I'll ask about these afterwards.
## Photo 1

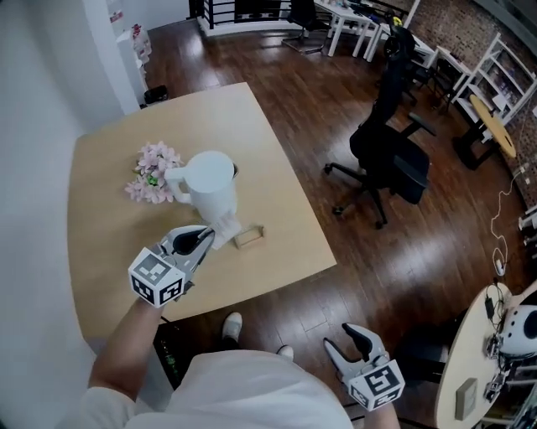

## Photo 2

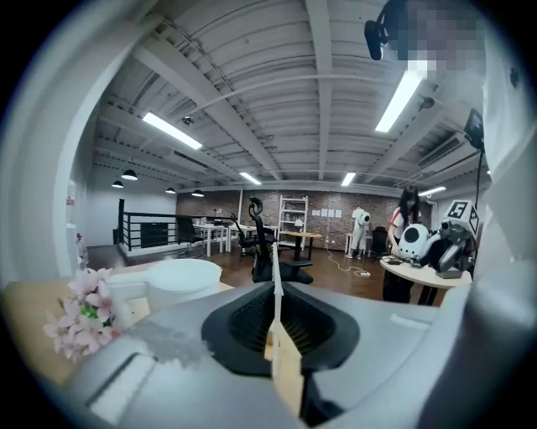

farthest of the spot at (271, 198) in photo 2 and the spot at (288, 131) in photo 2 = spot at (271, 198) in photo 2
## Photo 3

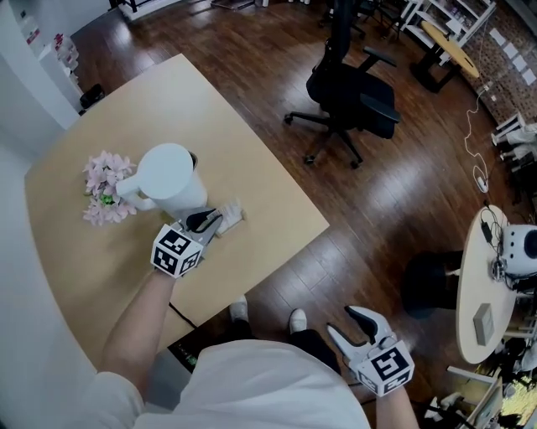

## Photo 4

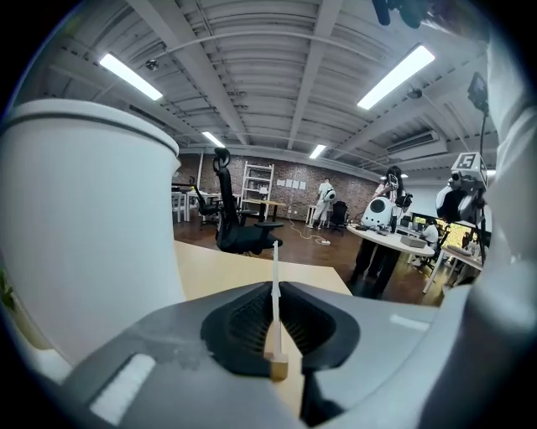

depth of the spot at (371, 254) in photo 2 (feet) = 11.5
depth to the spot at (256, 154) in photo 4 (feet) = 13.6
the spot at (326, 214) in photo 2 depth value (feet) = 14.1
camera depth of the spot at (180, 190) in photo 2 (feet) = 17.0
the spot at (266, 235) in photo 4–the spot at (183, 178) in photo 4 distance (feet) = 15.9
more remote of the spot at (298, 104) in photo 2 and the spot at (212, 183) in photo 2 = spot at (212, 183) in photo 2
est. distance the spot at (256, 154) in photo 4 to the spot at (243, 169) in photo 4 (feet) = 2.3
